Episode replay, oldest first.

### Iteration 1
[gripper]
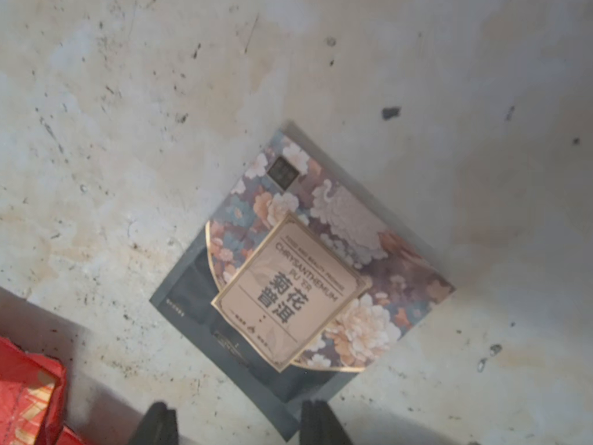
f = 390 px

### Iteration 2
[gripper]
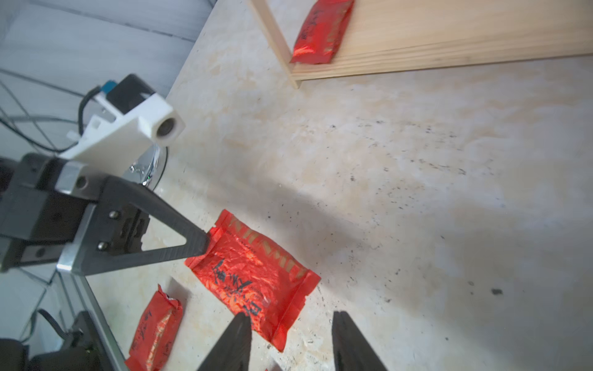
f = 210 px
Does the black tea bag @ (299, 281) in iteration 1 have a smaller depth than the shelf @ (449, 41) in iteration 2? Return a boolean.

true

